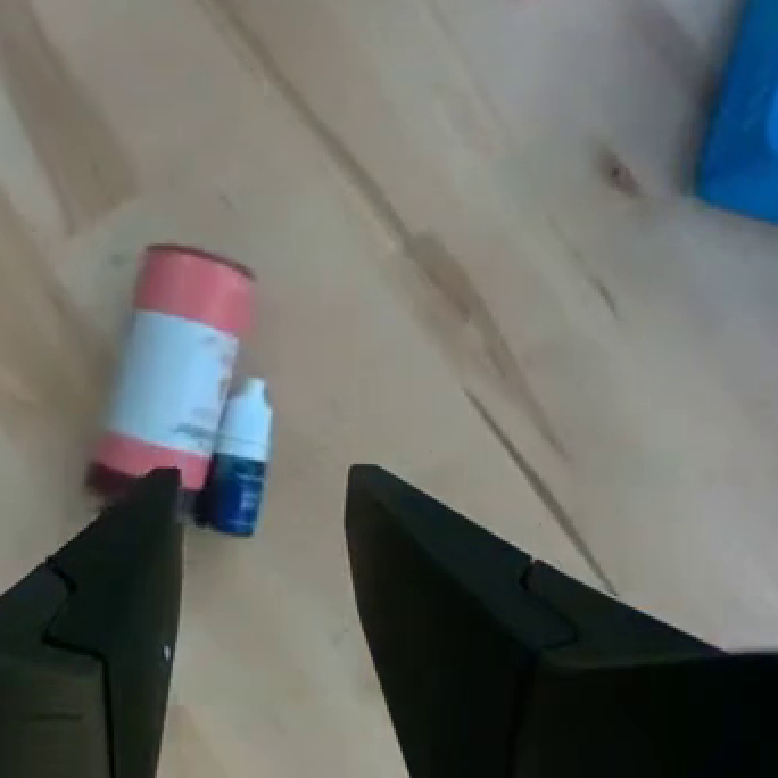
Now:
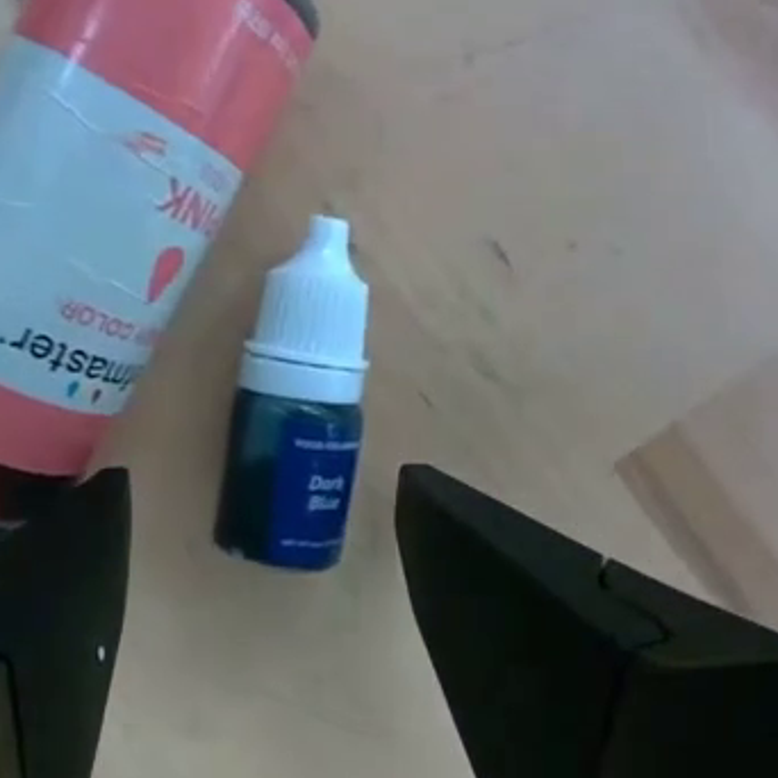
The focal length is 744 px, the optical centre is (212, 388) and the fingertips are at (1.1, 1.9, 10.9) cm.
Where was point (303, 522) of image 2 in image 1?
[239, 512]
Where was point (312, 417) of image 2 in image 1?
[245, 465]
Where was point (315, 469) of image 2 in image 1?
[244, 488]
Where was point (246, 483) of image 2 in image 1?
[213, 493]
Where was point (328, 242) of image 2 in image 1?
[255, 389]
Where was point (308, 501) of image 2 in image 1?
[241, 503]
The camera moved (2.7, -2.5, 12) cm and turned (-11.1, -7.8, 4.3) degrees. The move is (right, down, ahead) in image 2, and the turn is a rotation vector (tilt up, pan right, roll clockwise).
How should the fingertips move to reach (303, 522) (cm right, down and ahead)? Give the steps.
Match in image 1: (239, 512)
Lens distortion: small
Corrected for the turn = (239, 512) rotated by (11.1, 7.8, -4.3) degrees = (345, 361)
Disparity in y = 361 - 522 = -161 px
Pixels from centre = 361 - 388 = -27 px
Depth = (focal length · move down - pixels from centre · move ahead) / disparity = (744 · (-2.5) - (-27) · 12) / (-161) = (-1860 - (-324)) / (-161) = -1536 / (-161) = 9.5 cm
Right of the camera = (x - centre x) · depth / focal length = (303 - 212) · 9.5 / 744 = 1.2 cm
Down from the camera = (y - centre y) · depth / focal length = (522 - 388) · 9.5 / 744 = 1.7 cm
From the fingertips = (right, down, depth) - fingertips = (1.2, 1.7, 9.5) - (1.1, 1.9, 10.9) = (0.1, -0.2, -1.4) cm
Between the fingers? yes
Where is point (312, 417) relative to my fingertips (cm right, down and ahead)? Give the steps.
Match in image 1: (245, 465)
Lens distortion: small
Corrected for the turn = (245, 465) rotated by (11.1, 7.8, -4.3) degrees = (348, 314)
Disparity in y = 314 - 417 = -103 px
Pixels from centre = 314 - 388 = -74 px
Depth = (focal length · move down - pixels from centre · move ahead) / disparity = (744 · (-2.5) - (-74) · 12) / (-103) = (-1860 - (-888)) / (-103) = -972 / (-103) = 9.4 cm
Right of the camera = (x - centre x) · depth / focal length = (312 - 212) · 9.4 / 744 = 1.3 cm
Down from the camera = (y - centre y) · depth / focal length = (417 - 388) · 9.4 / 744 = 0.4 cm
From the fingertips = (right, down, depth) - fingertips = (1.3, 0.4, 9.4) - (1.1, 1.9, 10.9) = (0.2, -1.5, -1.5) cm
Between the fingers? no
